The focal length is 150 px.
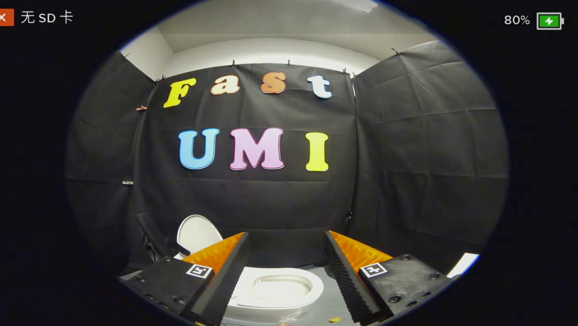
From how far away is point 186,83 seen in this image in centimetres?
95.5

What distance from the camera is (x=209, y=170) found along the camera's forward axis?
95.6cm

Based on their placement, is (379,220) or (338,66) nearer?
(379,220)

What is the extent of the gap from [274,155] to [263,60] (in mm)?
1089

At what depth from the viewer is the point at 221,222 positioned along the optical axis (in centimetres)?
94.6

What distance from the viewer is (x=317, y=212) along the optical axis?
1046mm

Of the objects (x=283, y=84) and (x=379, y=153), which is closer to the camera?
(x=379, y=153)

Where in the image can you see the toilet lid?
[197, 233]

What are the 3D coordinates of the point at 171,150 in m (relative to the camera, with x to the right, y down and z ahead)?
(-0.910, -0.125, 0.903)

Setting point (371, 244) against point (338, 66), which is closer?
point (371, 244)

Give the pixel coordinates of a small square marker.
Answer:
(199, 271)

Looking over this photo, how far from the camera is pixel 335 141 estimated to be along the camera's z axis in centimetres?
109.3

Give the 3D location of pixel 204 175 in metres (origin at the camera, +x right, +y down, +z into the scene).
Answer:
(-0.602, 0.100, 0.947)

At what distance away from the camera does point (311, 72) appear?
44.08 inches

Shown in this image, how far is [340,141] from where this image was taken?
109.1cm

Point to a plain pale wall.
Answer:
[266, 48]

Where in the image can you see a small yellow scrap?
(333, 320)

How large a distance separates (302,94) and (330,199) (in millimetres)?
961

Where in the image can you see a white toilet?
(278, 290)

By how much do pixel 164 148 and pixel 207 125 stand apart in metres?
0.442

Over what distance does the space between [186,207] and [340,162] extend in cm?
123.0

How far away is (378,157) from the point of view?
881mm
